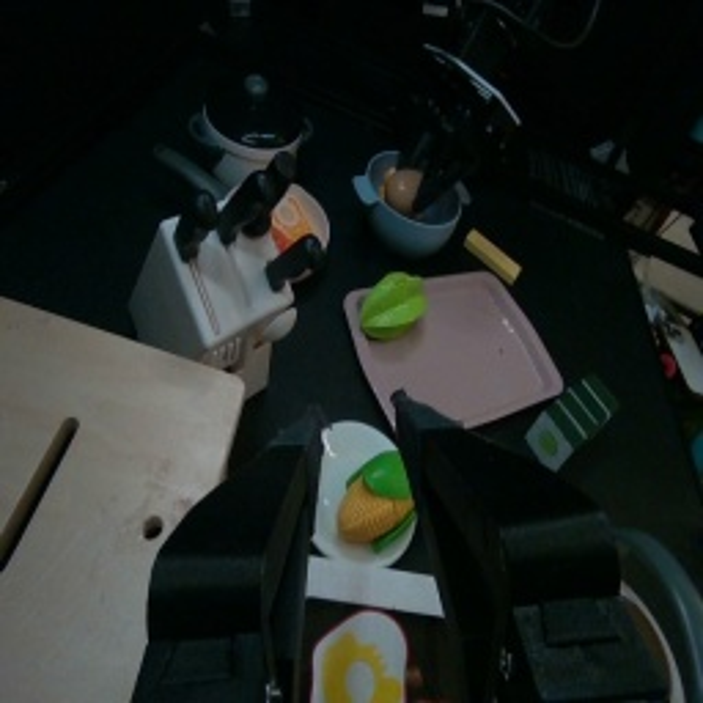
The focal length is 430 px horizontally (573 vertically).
If you measured straight from the spot at pixel 407,204 to the spot at pixel 470,416 with a ruler, what would you get in cm? Reply in plain English.
About 22.1cm.

If you measured straight from the spot at pixel 432,643 to the spot at pixel 438,652 with a ruler, what would you get in cm? Reply in plain English.
About 0.6cm.

Of the two, the spot at pixel 438,652 and the spot at pixel 407,204, which is closest to the camera? Reply in plain English.
The spot at pixel 438,652, it seems.

